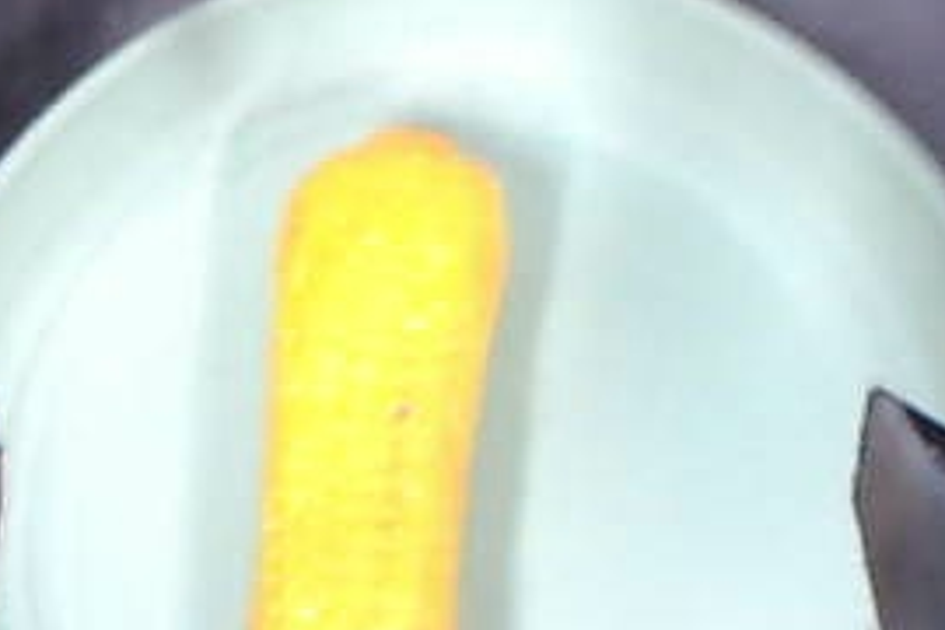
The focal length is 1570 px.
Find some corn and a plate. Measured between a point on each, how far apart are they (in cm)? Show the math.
Corn: pixel (390, 257), depth ≈ 25.6 cm
Plate: pixel (740, 246), depth ≈ 28.9 cm
Offset across the image ≈ 6.3 cm
Depth offset = 28.9 − 25.6 = 3.3 cm
Distance = √(offset across the image² + depth offset²) = √(6.3² + 3.3²) = 7.1 cm
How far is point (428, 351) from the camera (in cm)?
25.3
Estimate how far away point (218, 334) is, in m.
0.290
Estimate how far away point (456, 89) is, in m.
0.295
